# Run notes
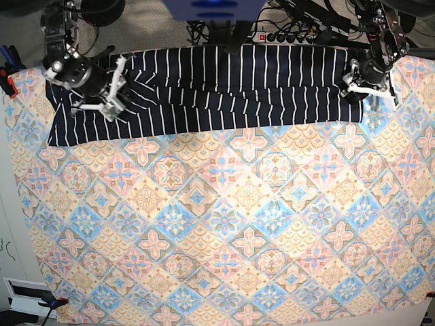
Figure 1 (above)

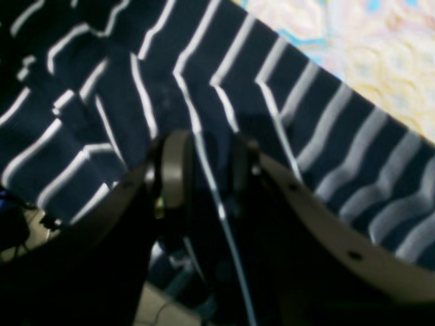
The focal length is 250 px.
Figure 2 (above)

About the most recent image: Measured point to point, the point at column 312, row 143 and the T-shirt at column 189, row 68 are 10 centimetres apart.
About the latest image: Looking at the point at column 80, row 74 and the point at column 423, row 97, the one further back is the point at column 423, row 97.
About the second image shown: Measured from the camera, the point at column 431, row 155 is 18 centimetres away.
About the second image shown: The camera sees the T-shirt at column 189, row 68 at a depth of 17 centimetres.
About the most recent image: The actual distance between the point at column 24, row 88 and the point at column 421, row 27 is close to 29 centimetres.
